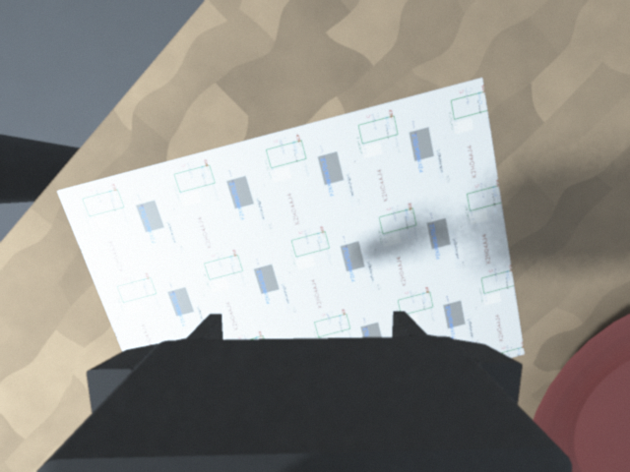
the point at (x=127, y=163) horizontal side vs hand:
left
lateral gap from the fingertips to the sheet of paper near (x=312, y=231) (m):
0.003 right
the point at (x=127, y=163) depth (m):
0.200
vertical aim offset for the sheet of paper near (x=312, y=231), gripper frame (m):
0.035 up
sideways alignment to the point at (x=327, y=140) (m):
0.014 right
sideways offset of the point at (x=601, y=56) from fingertips (m):
0.199 right
